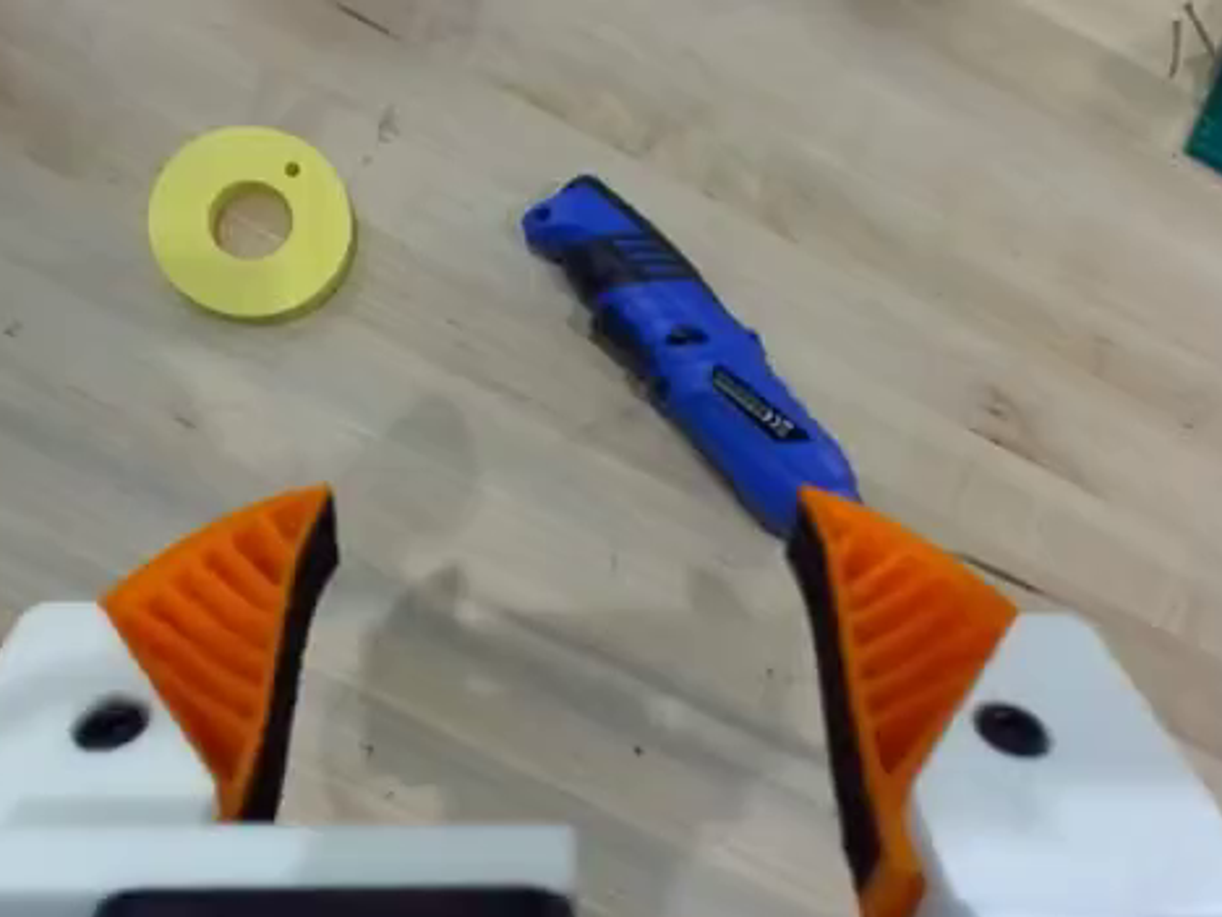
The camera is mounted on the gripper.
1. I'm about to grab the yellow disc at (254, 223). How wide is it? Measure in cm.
8.9 cm or so.
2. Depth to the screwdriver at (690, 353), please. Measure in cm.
Close to 42.1 cm.
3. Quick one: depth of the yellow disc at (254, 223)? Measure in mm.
Somewhere near 443 mm.
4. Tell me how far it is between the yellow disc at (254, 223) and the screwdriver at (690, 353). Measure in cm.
Looks like 20.9 cm.
